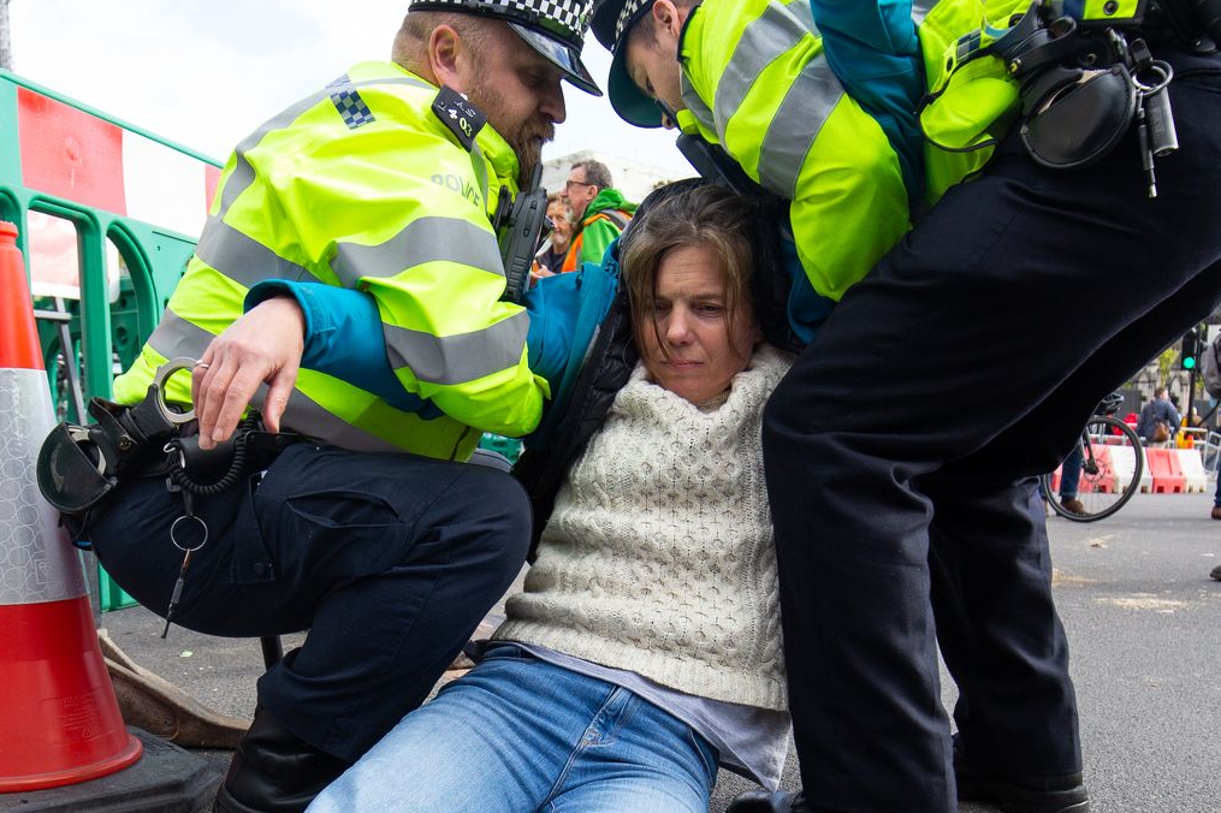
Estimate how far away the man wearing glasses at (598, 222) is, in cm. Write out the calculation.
Edge pixels: (597, 158), (592, 263)
Real size: about 21.4 cm
Size in the image = sqrt((597 - 592)^2 + (263 - 158)^2) = 105 px
Focal length: about 1170 px
Distance = focal length * real size / size in the image = 1170 * 21.4 / 105 = 238.5 cm
